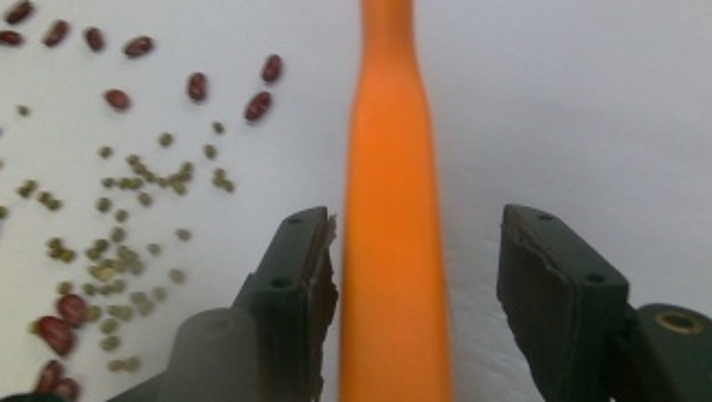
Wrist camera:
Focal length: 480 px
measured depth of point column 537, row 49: 8.6 inches
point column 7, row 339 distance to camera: 6.9 inches
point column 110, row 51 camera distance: 9.7 inches
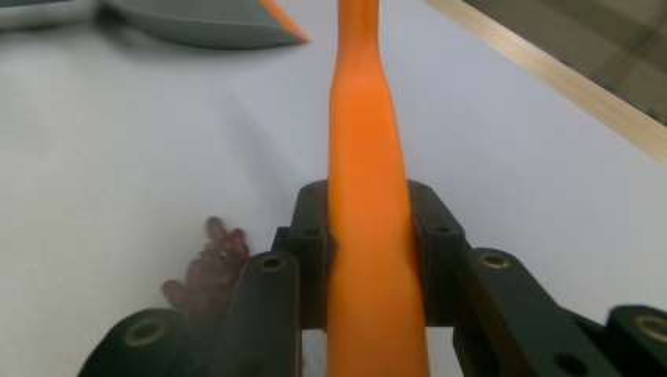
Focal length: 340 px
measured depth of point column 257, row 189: 7.7 inches
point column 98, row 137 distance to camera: 8.1 inches
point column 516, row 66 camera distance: 12.6 inches
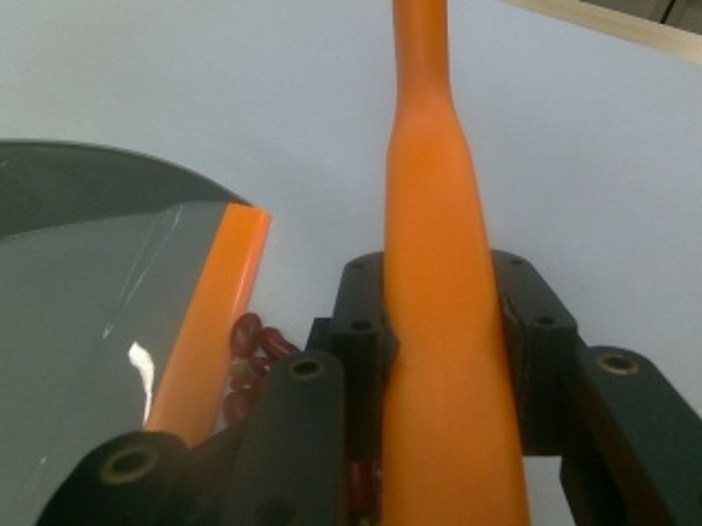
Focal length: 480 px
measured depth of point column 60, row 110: 9.6 inches
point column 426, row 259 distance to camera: 3.8 inches
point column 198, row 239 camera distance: 7.4 inches
